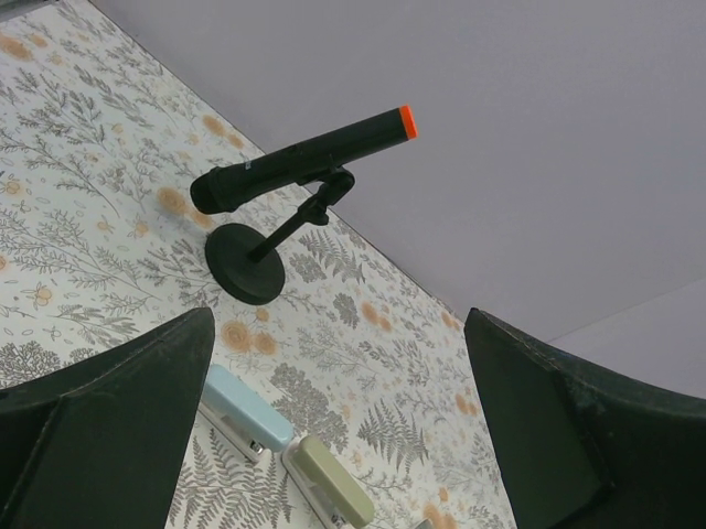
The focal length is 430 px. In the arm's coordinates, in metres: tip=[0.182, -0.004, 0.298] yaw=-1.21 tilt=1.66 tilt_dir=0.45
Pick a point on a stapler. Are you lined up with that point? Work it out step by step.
Stapler: pixel (256, 429)
Where the gripper would land if it went straight down: (25, 509)
Gap right in the image ≈ 0.138 m
Gap up in the image ≈ 0.090 m
Image right, in the arm's axes = (cos(yaw), sin(yaw)) = (cos(-1.21), sin(-1.21)) = (0.353, -0.936)
Image up, in the arm's axes = (-sin(yaw), cos(yaw)) = (0.936, 0.353)
Move = gap right × image right + gap up × image up = 0.138 × (0.353, -0.936) + 0.090 × (0.936, 0.353) = (0.133, -0.097) m
Goal = tip + move = (0.182, -0.004) + (0.133, -0.097) = (0.315, -0.101) m
Length of the move = √(0.133² + (-0.097)²) = 0.165 m
Lined up (within 0.02 m)? 0.165 ≥ 0.02, so no
